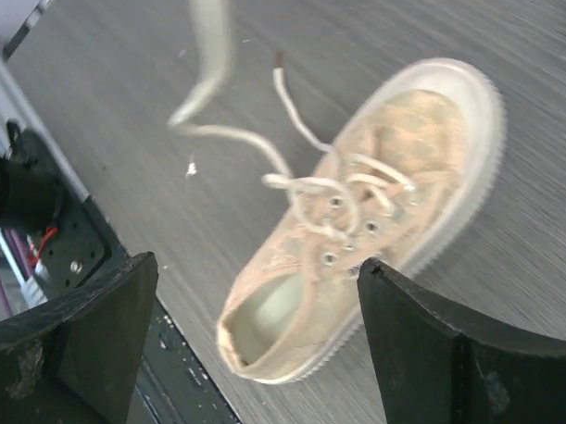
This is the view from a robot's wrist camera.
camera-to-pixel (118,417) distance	11.0 cm
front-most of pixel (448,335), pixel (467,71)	pixel (448,335)
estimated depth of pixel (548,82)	27.3 cm
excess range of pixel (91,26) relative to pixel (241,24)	7.5 cm
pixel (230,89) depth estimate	36.2 cm
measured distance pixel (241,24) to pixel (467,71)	21.5 cm
